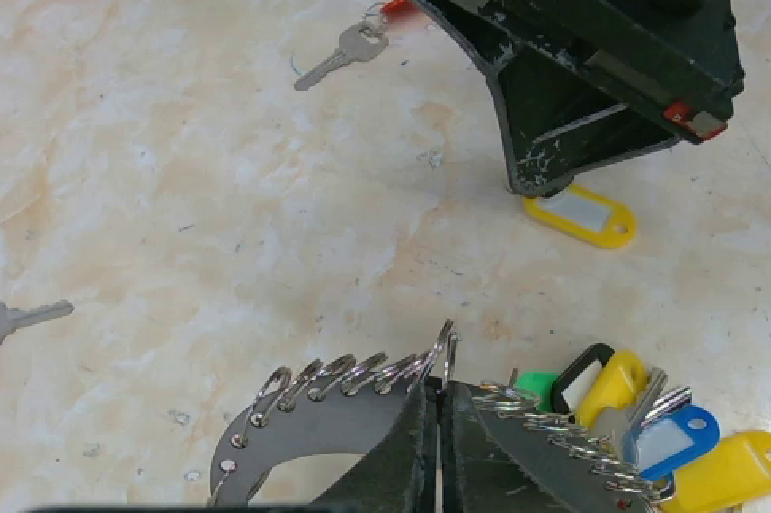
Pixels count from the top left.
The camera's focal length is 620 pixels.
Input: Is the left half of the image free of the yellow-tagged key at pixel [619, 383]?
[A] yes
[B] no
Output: A
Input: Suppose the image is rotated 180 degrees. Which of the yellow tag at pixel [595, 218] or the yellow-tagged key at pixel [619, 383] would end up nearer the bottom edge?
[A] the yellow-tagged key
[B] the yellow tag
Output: B
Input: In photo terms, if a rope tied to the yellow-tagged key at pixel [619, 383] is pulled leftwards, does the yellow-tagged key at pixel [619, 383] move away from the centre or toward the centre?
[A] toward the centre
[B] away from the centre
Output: A
